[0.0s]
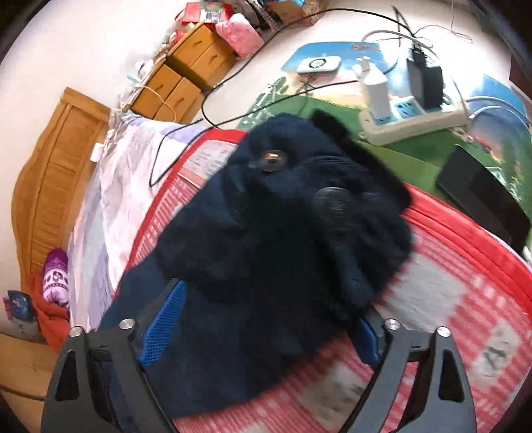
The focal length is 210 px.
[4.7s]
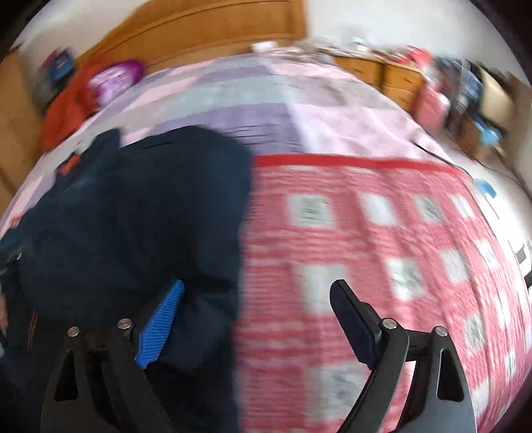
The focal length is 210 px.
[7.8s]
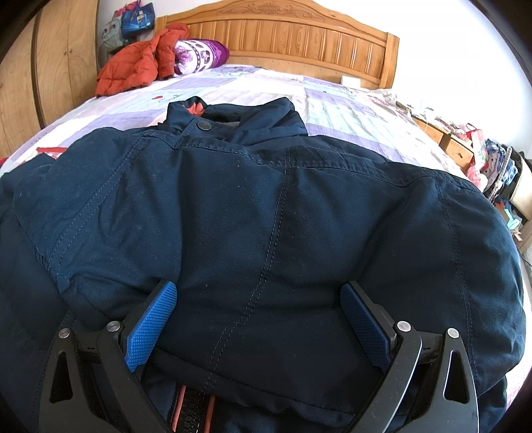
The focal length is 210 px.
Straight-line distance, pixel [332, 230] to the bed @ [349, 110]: 654 mm.
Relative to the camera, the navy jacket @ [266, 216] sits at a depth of 117 mm.
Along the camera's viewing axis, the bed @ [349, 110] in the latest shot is 569 mm out.
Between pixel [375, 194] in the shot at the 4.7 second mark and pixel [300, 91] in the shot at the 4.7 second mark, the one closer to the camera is pixel [375, 194] in the shot at the 4.7 second mark.
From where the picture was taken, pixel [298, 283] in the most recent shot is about 106 mm away.
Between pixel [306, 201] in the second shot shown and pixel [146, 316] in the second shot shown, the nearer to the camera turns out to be pixel [146, 316] in the second shot shown.
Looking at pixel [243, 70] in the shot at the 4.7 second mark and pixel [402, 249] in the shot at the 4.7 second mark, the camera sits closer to pixel [402, 249] in the shot at the 4.7 second mark.
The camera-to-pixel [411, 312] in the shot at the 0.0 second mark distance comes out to 71 mm.
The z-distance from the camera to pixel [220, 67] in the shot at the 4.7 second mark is 816 mm.
